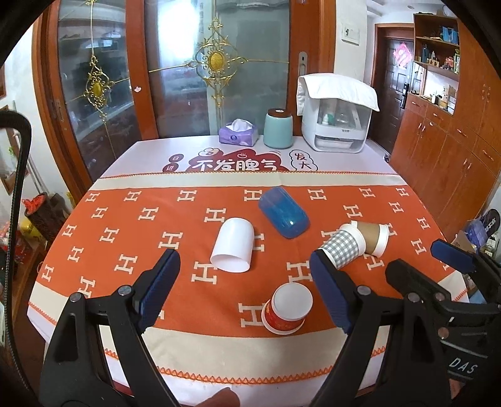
length of the white cup at x=232, y=252 = 4.1 inches
estimated depth of the white appliance at x=336, y=106 = 24.2 inches
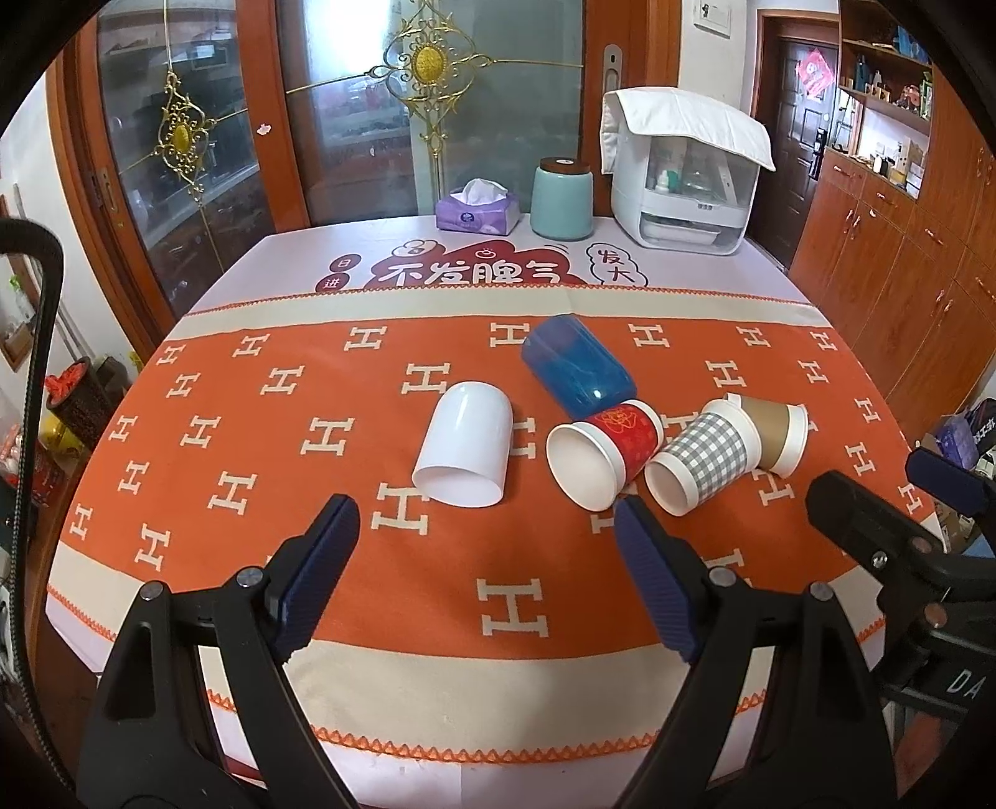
length of the red cup at x=592, y=456 = 3.9 inches
estimated depth of the red cup at x=592, y=456 = 11.1 inches
